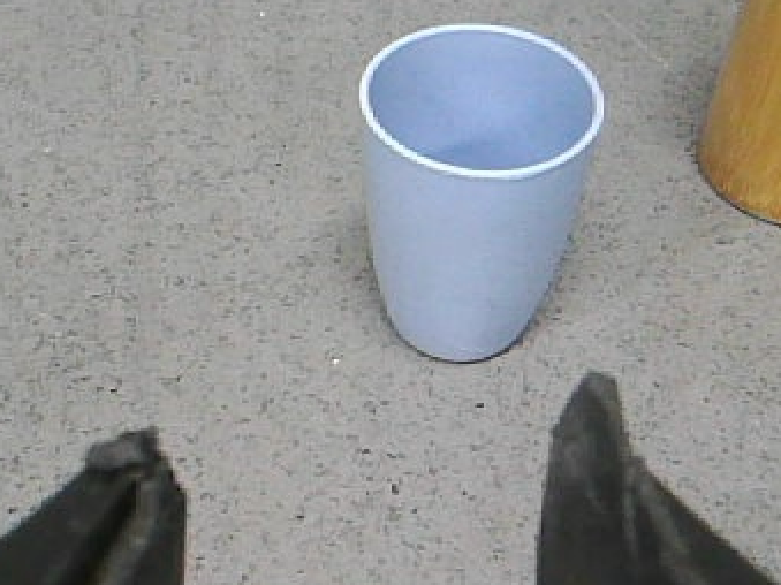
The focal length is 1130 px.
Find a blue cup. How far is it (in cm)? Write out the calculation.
Pixel: (484, 116)
Edges: (481, 26), (481, 358)
Span in pixels = 358 - 26 = 332 px
True span ≈ 11.8 cm
Distance = focal length × true span / span in pixels = 1130 × 11.8 / 332 = 40.2 cm
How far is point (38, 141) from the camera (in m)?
0.505
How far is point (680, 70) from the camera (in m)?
0.556
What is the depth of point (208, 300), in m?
0.440
